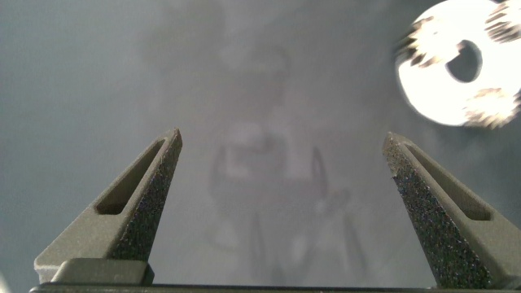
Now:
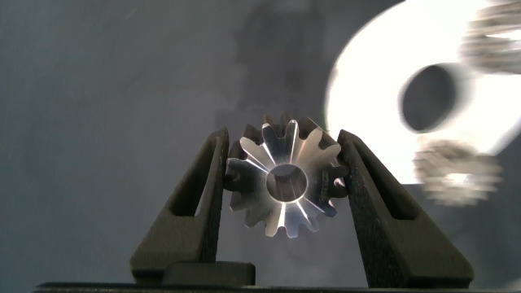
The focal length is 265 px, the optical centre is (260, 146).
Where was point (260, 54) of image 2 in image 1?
[356, 20]
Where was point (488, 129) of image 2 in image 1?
[504, 85]
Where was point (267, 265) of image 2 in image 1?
[338, 194]
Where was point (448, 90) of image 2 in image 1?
[473, 57]
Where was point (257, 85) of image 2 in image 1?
[352, 38]
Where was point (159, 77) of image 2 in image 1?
[289, 25]
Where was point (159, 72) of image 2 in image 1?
[290, 21]
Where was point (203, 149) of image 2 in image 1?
on the gripper
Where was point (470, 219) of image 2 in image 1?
[500, 164]
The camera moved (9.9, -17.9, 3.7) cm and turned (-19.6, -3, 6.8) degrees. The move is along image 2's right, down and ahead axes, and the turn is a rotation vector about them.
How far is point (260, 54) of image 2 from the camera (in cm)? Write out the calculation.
In image 1: (356, 20)
Lens distortion: small
Corrected for the turn = (356, 20) rotated by (19.6, 3, -6.8) degrees = (376, -141)
Parallax in y = -141 - 54 = -195 px
Pixels from centre = -141 - 146 = -287 px
Depth = (focal length * move down - pixels from centre * move ahead) / parallax = (265 * (-17.9) - (-287) * 3.7) / (-195) = (-4743.5 - (-1061.9)) / (-195) = -3681.6 / (-195) = 18.9 cm
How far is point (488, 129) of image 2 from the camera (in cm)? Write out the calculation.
In image 1: (504, 85)
Lens distortion: small
Corrected for the turn = (504, 85) rotated by (19.6, 3, -6.8) degrees = (564, -70)
Parallax in y = -70 - 129 = -199 px
Pixels from centre = -70 - 146 = -216 px
Depth = (focal length * move down - pixels from centre * move ahead) / parallax = (265 * (-17.9) - (-216) * 3.7) / (-199) = (-4743.5 - (-799.2)) / (-199) = -3944.3 / (-199) = 19.8 cm
